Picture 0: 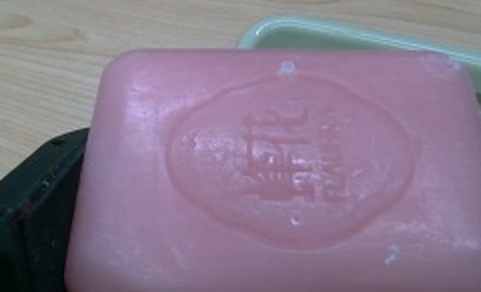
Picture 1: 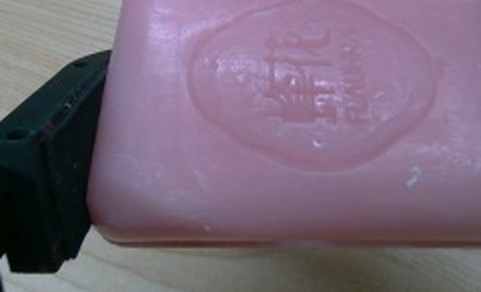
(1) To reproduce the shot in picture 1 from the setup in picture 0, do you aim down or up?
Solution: Down
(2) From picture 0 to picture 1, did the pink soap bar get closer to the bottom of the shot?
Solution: No
